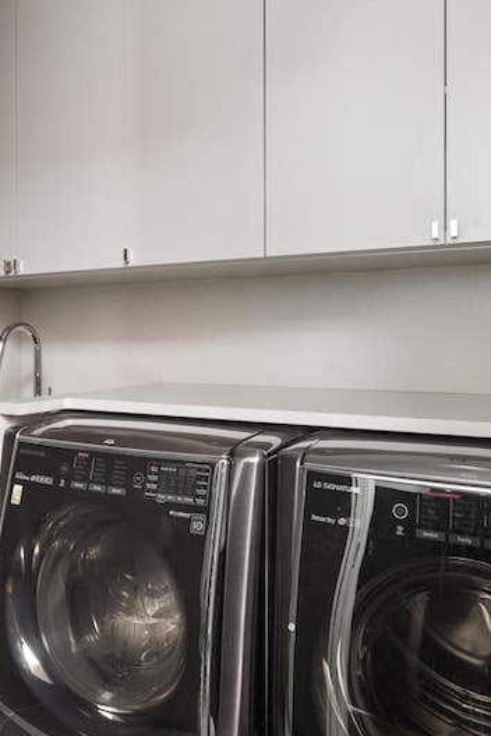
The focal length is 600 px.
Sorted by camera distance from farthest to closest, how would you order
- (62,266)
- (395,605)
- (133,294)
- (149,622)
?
(133,294)
(62,266)
(149,622)
(395,605)

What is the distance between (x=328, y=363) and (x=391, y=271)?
1.12ft

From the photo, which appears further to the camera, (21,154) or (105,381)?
(105,381)

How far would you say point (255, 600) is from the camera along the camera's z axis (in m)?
1.13

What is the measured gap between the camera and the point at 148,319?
2.21m

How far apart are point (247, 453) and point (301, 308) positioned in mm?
900

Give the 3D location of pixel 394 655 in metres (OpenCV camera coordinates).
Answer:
(0.24, 0.48, 1.06)

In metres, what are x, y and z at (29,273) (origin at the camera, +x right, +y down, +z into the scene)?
(-0.70, -0.31, 1.90)

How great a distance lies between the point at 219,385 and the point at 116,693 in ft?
3.28

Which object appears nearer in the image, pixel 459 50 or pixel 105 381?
pixel 459 50

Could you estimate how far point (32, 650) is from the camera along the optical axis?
1.34 m

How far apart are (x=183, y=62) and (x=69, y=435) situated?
105 centimetres

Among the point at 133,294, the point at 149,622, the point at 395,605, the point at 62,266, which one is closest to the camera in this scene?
the point at 395,605

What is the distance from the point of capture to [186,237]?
1.65 meters

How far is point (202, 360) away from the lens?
212cm

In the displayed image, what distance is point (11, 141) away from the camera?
188cm

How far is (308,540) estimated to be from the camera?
3.60 feet

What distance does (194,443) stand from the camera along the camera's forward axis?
4.01ft

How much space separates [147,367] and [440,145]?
1.27 metres

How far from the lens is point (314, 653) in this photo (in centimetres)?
109

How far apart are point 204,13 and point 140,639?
155 cm

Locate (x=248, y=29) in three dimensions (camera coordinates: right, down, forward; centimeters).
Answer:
(1, -88, 152)

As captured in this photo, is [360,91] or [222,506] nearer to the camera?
[222,506]
